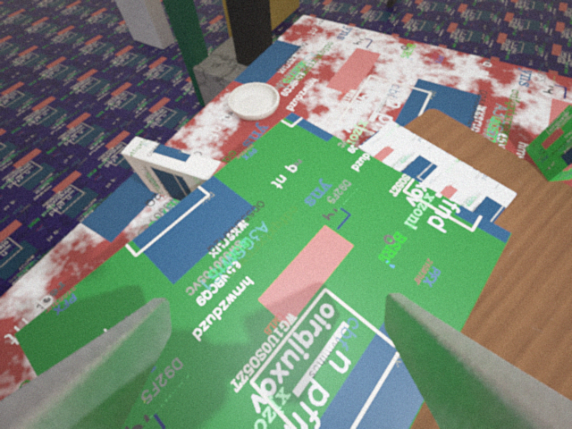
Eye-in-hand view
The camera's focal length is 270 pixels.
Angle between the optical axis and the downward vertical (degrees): 31 deg
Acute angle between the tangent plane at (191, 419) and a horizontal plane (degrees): 0 deg
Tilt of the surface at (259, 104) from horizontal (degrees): 0 deg
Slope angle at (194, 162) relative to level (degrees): 0 deg
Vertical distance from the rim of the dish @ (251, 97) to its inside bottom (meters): 0.012 m
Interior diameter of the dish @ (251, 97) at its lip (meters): 0.058 m
